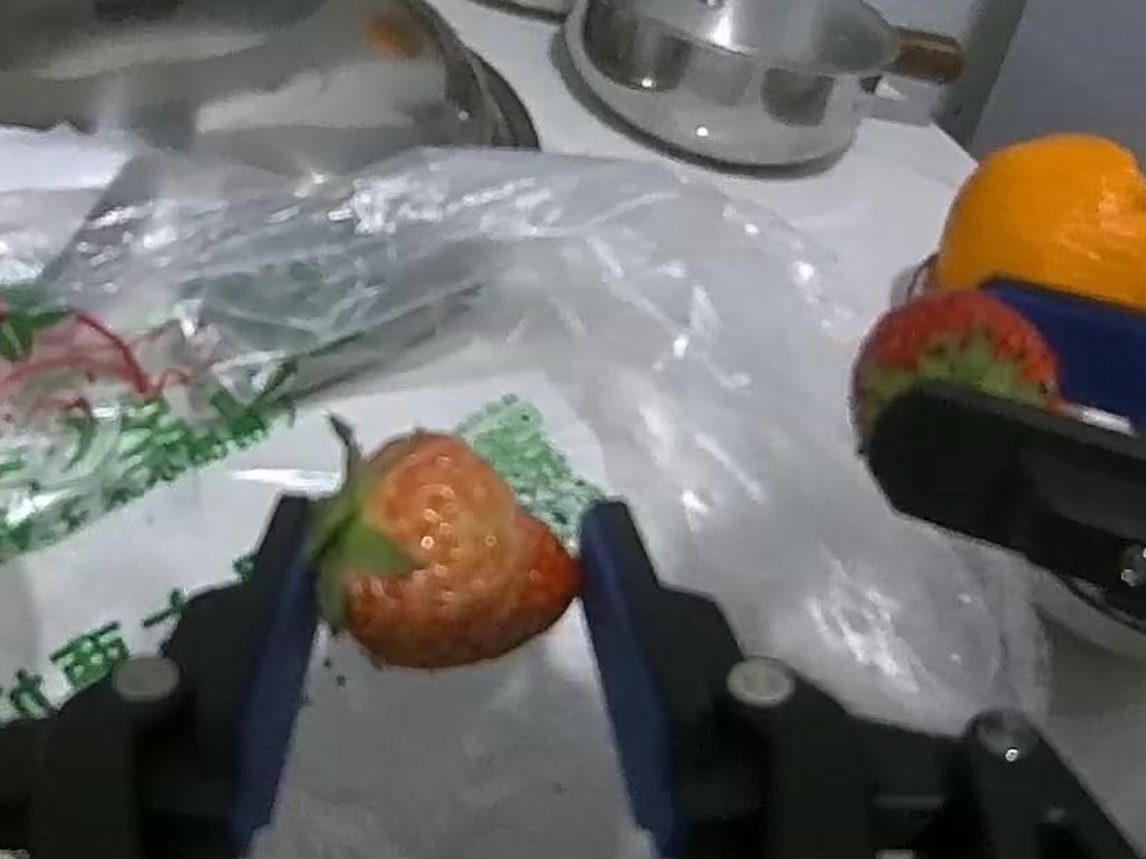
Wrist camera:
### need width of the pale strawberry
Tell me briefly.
Somewhere near 32 millimeters.

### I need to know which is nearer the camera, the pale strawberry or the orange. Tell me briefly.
It's the pale strawberry.

